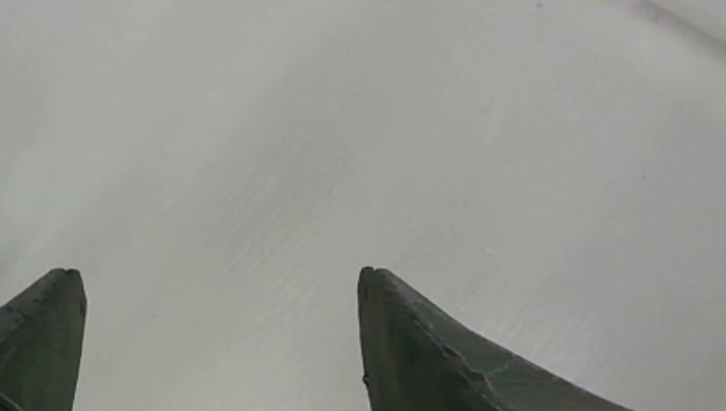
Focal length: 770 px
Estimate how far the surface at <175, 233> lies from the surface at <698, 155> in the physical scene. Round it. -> 21 cm
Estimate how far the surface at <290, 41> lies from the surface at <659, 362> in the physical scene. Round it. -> 21 cm
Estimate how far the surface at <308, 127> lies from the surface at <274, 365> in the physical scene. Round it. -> 11 cm
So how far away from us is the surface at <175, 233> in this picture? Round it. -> 35 cm
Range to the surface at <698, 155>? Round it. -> 28 cm
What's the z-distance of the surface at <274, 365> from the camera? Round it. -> 31 cm
